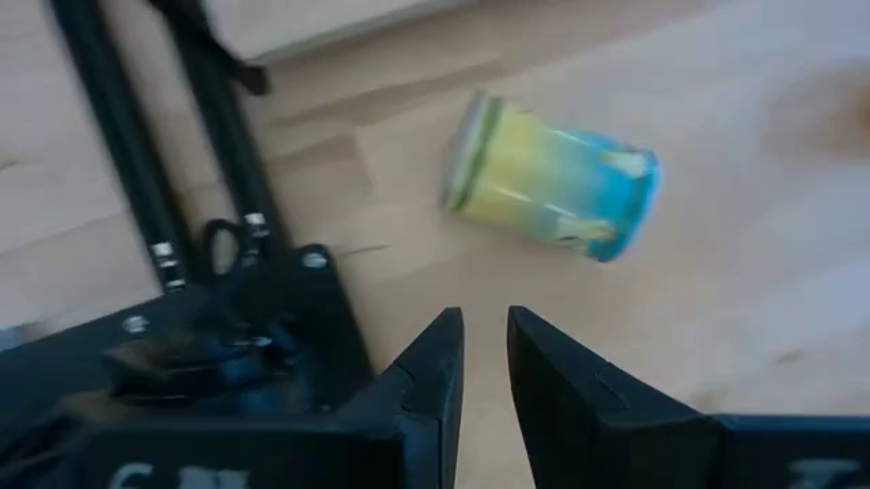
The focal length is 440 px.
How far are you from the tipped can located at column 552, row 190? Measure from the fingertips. About 5.0 in
